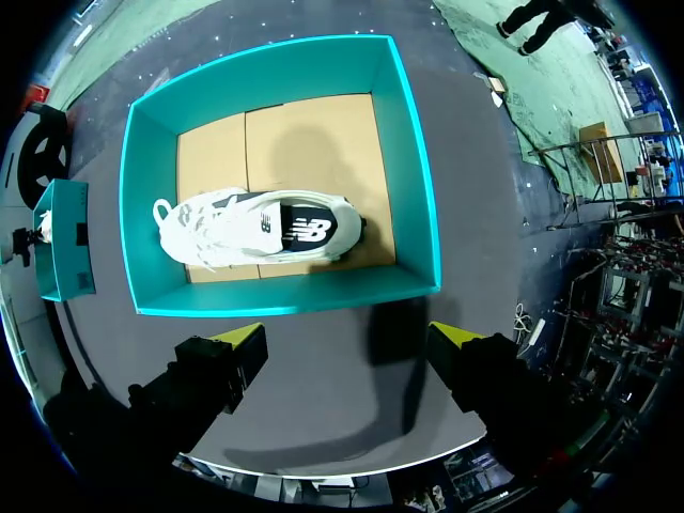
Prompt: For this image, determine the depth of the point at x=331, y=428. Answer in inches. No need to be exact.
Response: 15 inches

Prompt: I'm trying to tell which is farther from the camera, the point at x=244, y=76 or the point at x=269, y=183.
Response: the point at x=269, y=183

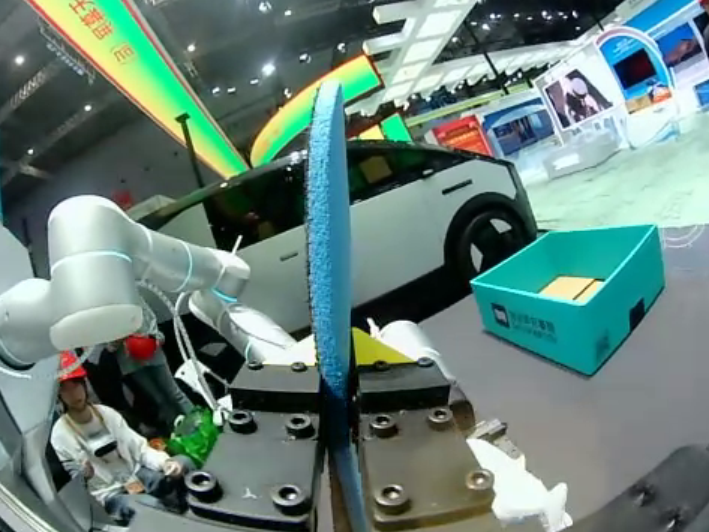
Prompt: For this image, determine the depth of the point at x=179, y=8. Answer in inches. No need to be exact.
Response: 137 inches

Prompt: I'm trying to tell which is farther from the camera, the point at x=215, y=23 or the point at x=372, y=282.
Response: the point at x=215, y=23

